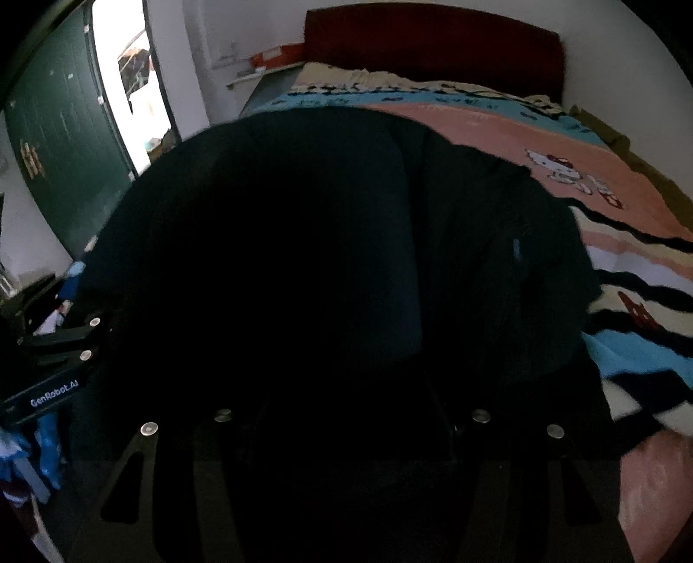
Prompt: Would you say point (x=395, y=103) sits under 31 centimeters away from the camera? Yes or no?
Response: No

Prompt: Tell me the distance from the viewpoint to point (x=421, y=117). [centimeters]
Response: 62.1 centimeters

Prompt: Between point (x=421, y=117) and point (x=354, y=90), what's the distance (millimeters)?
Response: 553 millimeters

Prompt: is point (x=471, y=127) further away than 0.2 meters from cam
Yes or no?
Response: Yes

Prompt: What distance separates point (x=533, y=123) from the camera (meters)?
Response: 0.656 meters

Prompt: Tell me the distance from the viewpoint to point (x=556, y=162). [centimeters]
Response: 44.8 centimeters

